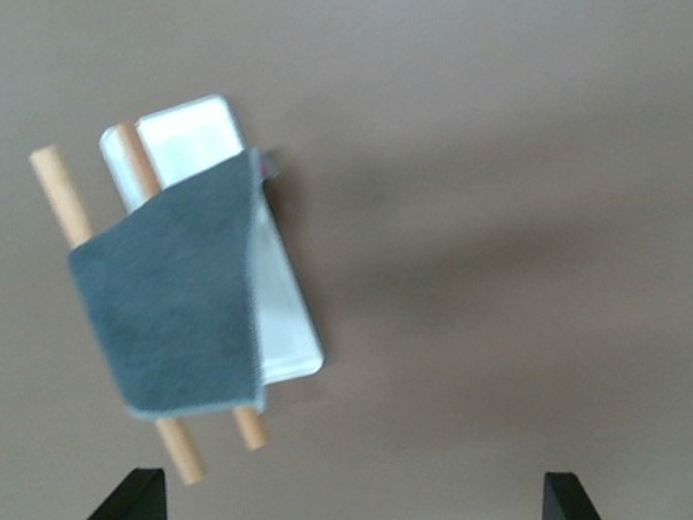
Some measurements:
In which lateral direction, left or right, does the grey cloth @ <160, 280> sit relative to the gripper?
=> left
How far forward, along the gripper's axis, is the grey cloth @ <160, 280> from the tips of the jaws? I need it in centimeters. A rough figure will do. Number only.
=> 24
